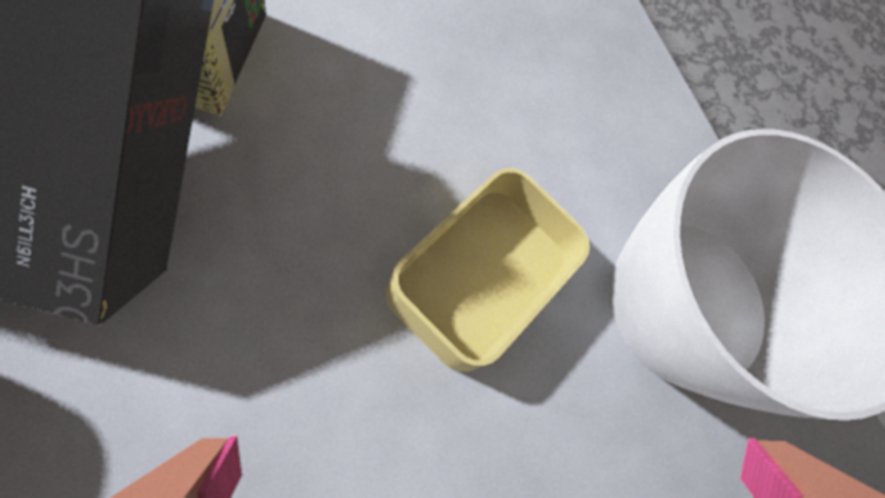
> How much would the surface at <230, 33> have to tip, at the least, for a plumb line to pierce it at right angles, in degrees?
~90 degrees
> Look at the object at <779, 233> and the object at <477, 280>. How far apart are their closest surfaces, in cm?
~1.6 centimeters
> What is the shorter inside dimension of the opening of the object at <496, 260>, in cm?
~4.9 centimeters
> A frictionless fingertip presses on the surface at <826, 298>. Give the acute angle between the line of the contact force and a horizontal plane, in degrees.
~13 degrees
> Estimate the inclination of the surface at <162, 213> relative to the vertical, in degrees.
~0 degrees
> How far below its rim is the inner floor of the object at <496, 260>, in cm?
~2.2 centimeters
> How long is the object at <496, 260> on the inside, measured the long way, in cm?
~7.5 centimeters
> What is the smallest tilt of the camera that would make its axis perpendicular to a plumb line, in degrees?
~68 degrees
